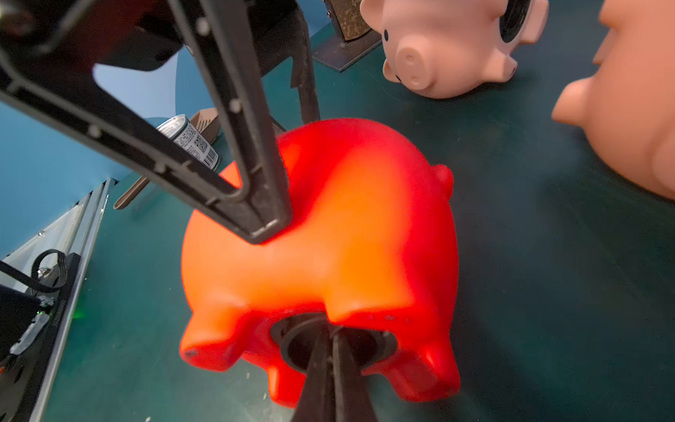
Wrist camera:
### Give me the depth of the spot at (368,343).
About 0.091 m.

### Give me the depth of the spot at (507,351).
About 0.121 m.

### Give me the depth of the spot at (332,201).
About 0.085 m.

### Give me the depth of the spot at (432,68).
About 0.201 m.

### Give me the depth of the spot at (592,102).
About 0.123 m.

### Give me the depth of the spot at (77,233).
About 0.401 m.

